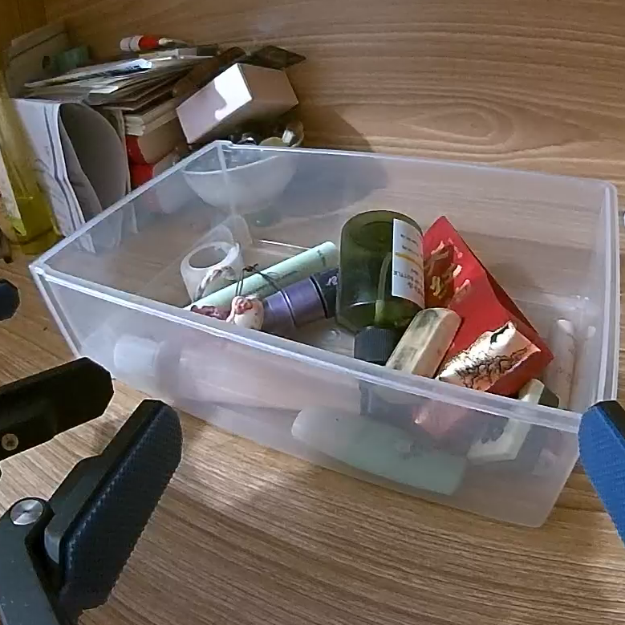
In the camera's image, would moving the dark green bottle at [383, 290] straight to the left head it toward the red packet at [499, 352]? No.
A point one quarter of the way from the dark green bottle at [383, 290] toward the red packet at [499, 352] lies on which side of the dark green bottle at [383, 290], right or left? Right.
